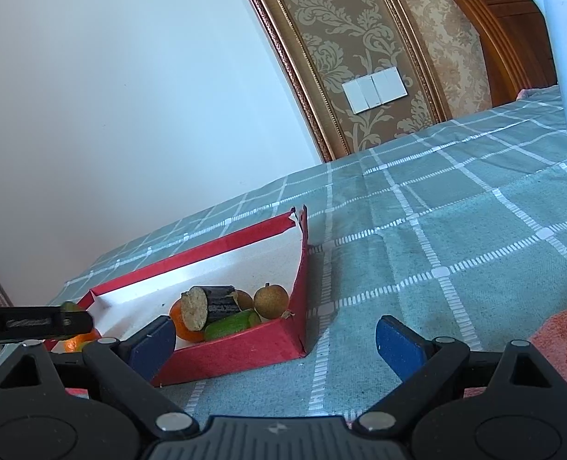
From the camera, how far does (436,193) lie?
0.351 m

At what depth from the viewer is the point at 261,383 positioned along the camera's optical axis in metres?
0.202

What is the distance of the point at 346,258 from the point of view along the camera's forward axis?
0.304 metres

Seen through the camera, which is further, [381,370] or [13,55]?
[13,55]

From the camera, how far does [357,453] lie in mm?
47

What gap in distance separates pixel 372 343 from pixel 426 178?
269 millimetres

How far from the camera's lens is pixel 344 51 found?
2.715ft

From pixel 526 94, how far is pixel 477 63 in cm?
22.2

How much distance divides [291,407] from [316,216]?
289 millimetres

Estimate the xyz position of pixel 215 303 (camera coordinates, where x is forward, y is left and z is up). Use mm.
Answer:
(236, 47, -51)

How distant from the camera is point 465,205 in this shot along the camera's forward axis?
11.77 inches

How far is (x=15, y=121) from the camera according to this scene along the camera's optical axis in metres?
0.832

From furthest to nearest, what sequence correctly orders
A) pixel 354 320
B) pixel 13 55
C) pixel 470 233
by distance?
pixel 13 55, pixel 470 233, pixel 354 320

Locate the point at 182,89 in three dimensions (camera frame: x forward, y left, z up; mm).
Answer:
(890, 281, 396)

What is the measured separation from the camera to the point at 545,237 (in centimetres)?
19.9

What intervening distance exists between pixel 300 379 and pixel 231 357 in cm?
4.8

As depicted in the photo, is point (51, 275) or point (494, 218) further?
point (51, 275)

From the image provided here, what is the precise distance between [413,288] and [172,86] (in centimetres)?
89.0

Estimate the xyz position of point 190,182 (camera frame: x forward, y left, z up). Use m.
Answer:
(0.965, 0.266, 0.137)

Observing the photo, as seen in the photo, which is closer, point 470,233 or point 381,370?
point 381,370

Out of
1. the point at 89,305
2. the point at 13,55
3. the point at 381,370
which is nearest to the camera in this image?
the point at 381,370

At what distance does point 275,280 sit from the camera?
318 millimetres

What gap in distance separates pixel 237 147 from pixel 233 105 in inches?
4.72
